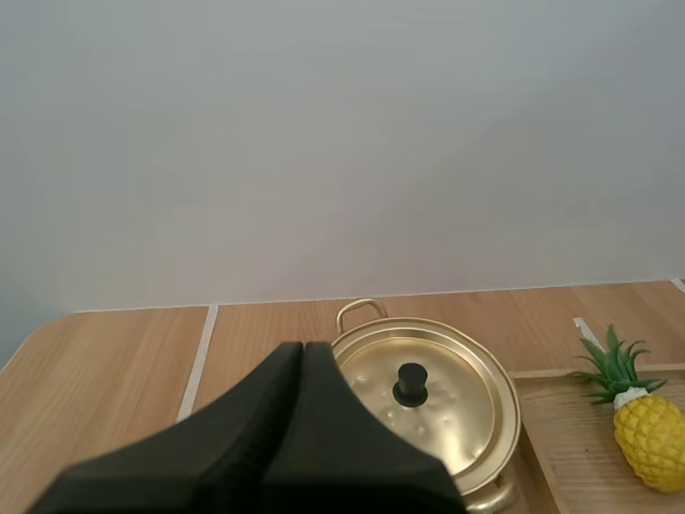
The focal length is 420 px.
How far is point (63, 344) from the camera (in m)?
0.488
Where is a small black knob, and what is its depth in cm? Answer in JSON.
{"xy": [410, 391], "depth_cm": 32.0}
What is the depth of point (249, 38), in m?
0.347
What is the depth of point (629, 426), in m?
0.333
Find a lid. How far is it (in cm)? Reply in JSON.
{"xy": [431, 384], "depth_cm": 34.3}
